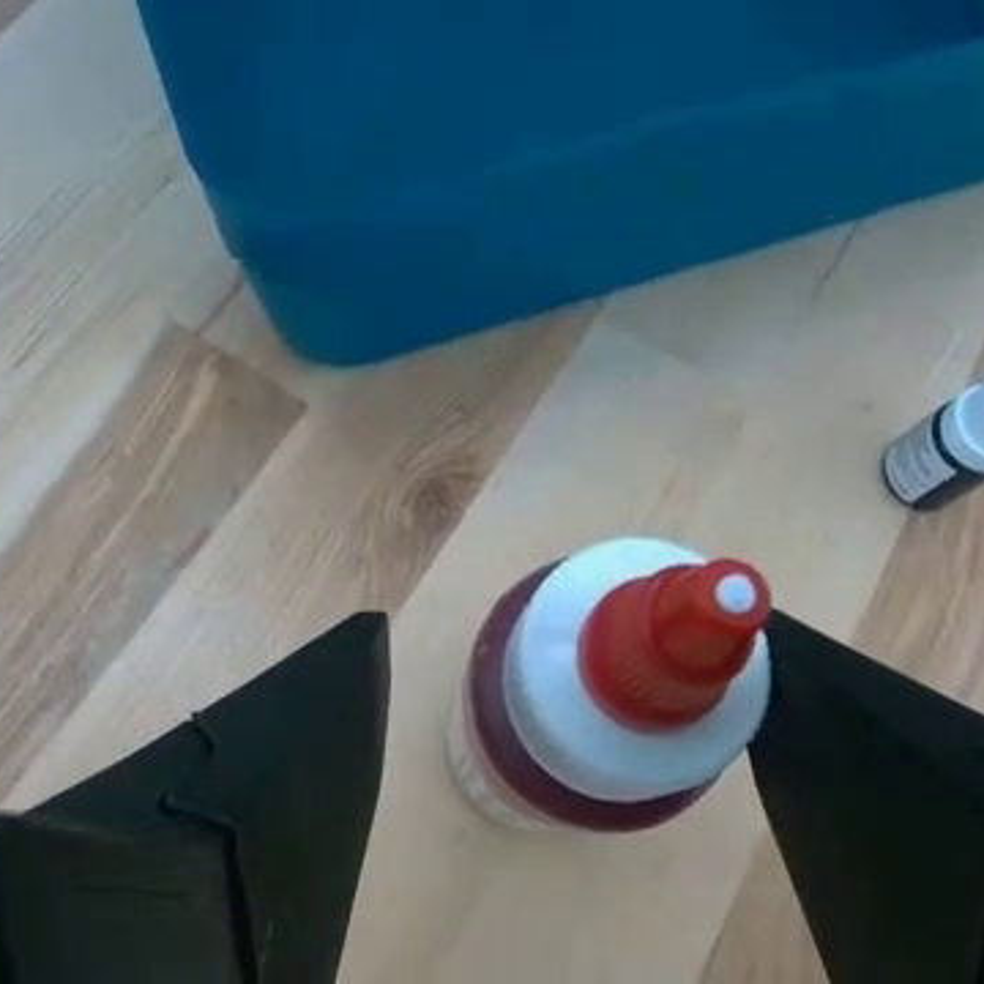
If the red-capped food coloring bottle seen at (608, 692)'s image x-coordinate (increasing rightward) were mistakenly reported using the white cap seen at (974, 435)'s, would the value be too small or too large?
too large
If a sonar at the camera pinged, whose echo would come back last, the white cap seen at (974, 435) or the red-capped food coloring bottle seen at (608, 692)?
the white cap
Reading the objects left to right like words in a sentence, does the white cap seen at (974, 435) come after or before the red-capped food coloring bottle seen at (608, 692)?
after
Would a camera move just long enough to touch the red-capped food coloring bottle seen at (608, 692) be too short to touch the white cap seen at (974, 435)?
yes
